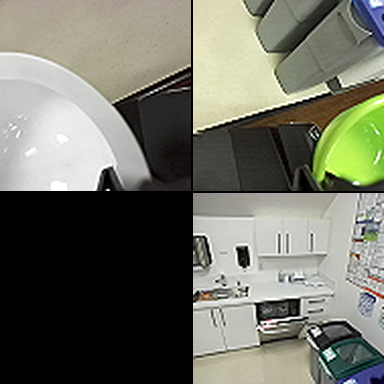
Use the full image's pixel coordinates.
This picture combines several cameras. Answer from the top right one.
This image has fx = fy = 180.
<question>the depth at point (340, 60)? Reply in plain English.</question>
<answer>Point (340, 60) lies at roughly 0.842 metres from the camera.</answer>
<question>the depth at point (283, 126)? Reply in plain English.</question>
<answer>Point (283, 126) lies at roughly 0.744 metres from the camera.</answer>
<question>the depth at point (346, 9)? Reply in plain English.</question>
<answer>Point (346, 9) lies at roughly 0.732 metres from the camera.</answer>
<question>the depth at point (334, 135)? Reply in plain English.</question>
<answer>Point (334, 135) lies at roughly 0.170 metres from the camera.</answer>
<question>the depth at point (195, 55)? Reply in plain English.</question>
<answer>Point (195, 55) lies at roughly 0.895 metres from the camera.</answer>
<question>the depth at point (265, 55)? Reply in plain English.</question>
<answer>Point (265, 55) lies at roughly 1.134 metres from the camera.</answer>
